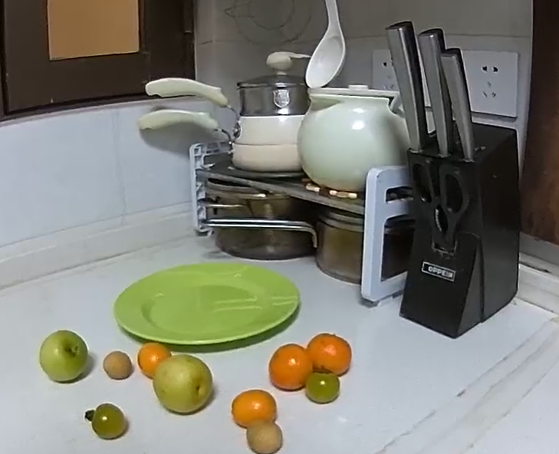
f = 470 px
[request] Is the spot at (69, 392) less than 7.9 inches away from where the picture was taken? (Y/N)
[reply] N
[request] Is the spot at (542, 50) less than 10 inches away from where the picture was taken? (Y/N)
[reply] N
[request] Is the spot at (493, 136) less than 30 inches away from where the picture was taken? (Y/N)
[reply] Y
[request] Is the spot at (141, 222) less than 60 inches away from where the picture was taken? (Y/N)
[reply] Y
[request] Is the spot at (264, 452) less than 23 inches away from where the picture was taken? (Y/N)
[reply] Y
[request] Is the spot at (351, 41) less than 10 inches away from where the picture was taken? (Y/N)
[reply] N
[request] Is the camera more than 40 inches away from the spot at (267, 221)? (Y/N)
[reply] N
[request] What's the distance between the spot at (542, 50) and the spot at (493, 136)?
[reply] 6.2 inches
